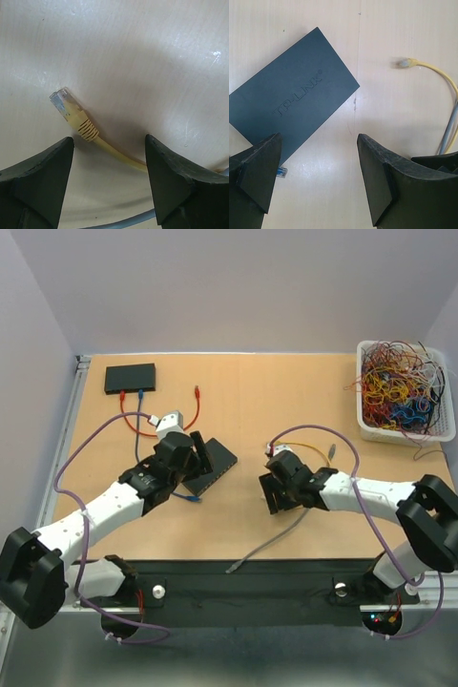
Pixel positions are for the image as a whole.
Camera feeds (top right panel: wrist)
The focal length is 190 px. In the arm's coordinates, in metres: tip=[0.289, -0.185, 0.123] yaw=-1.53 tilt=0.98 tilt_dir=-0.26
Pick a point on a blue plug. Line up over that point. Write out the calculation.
Blue plug: pixel (281, 173)
Spot straight below the gripper: (292, 132)
Error right in the picture ≈ -0.010 m
Error up in the picture ≈ -0.053 m
Picture right, in the arm's axes = (cos(yaw), sin(yaw)) = (cos(-1.53), sin(-1.53)) = (0.041, -0.999)
Picture up, in the arm's axes = (-sin(yaw), cos(yaw)) = (0.999, 0.041)
Move = error right × picture right + error up × picture up = -0.010 × (0.041, -0.999) + (-0.053) × (0.999, 0.041) = (-0.053, 0.008) m
New position = tip + move = (0.289, -0.185) + (-0.053, 0.008) = (0.236, -0.177) m
Distance to move = √((-0.053)² + 0.008²) = 0.054 m
Already lined up (within 0.02 m)? 0.054 ≥ 0.02, so no
